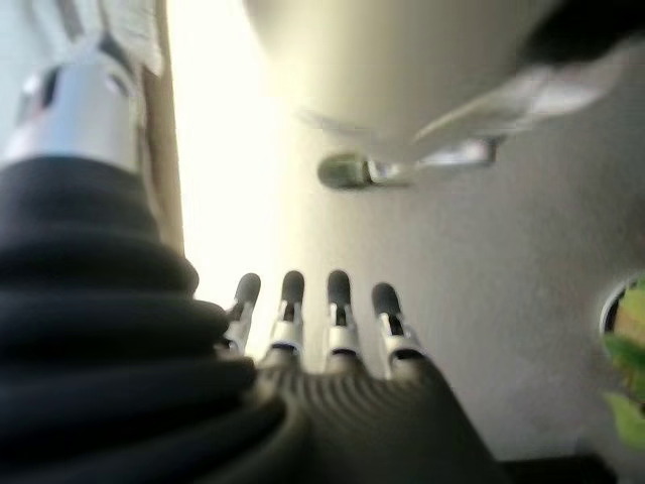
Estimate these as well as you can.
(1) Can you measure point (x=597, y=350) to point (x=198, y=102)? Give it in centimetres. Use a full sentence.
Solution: Taking depth into account, point (x=597, y=350) and point (x=198, y=102) are 88 cm apart.
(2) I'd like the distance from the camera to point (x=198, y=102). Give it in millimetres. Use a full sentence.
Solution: Seen from the camera, point (x=198, y=102) lies at a depth of 539 mm.
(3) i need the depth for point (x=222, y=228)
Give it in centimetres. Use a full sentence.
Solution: From the lens, point (x=222, y=228) is about 58 cm away.
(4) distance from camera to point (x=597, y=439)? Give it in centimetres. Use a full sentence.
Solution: From where the picture was taken, point (x=597, y=439) is about 59 cm away.
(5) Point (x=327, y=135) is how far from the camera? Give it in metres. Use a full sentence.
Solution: The distance between the lens and point (x=327, y=135) is 0.54 m.
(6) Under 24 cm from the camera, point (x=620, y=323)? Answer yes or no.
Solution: No.
